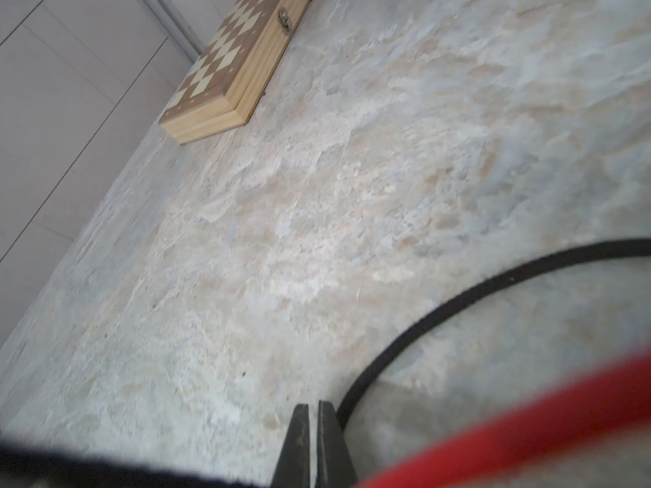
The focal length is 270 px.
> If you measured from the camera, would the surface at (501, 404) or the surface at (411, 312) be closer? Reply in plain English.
The surface at (501, 404) is the nearer one.
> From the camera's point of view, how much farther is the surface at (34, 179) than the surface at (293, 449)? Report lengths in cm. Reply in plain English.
About 31.3cm further away.
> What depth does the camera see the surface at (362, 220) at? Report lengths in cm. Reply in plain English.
Estimated at 13.9cm.
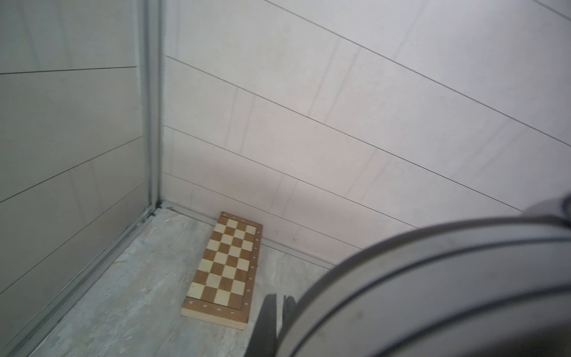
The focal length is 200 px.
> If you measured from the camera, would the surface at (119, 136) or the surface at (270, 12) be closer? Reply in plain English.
The surface at (270, 12) is the nearer one.
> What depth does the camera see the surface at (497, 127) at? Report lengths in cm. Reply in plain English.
Estimated at 36.4cm.
